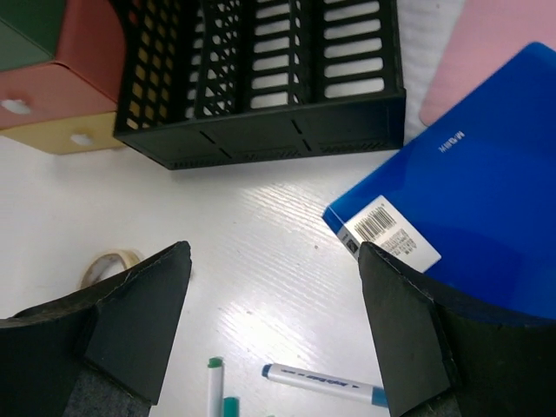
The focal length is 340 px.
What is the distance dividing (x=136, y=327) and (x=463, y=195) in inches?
10.66

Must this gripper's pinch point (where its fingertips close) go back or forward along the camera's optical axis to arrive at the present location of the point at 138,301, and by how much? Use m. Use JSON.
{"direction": "back", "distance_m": 0.052}

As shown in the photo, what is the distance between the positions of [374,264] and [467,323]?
59 millimetres

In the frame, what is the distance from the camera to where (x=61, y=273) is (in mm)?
401

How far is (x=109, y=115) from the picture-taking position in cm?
33.7

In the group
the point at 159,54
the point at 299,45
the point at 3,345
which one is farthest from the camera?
the point at 159,54

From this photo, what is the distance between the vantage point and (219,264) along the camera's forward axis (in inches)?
13.48

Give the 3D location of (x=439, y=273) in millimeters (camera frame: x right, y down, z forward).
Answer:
(123, 53, 271)

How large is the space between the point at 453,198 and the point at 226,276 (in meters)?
0.219

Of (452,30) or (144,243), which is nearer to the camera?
(452,30)

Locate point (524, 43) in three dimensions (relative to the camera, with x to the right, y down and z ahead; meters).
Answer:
(0.217, -0.149, 0.306)

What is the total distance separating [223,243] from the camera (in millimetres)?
347

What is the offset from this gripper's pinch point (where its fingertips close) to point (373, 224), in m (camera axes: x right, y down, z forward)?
(0.081, -0.003, 0.144)

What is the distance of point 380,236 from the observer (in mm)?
289

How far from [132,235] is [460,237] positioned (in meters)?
0.332

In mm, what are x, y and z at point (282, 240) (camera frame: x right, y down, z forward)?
(-2, 32, 329)

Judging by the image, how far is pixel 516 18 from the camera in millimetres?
314

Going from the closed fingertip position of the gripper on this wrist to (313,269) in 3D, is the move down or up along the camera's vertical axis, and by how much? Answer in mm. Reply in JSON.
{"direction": "down", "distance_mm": 39}

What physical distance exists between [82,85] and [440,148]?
0.313 meters

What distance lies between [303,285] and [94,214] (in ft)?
0.895

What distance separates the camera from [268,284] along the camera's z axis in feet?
1.056

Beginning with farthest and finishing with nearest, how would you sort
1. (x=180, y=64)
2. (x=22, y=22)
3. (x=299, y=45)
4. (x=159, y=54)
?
(x=180, y=64), (x=159, y=54), (x=299, y=45), (x=22, y=22)

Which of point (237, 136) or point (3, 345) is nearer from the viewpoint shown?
point (3, 345)

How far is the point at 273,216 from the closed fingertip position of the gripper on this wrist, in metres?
0.189

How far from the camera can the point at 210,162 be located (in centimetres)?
35.7

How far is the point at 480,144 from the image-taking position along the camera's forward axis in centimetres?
29.1

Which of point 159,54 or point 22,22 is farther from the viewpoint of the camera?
point 159,54
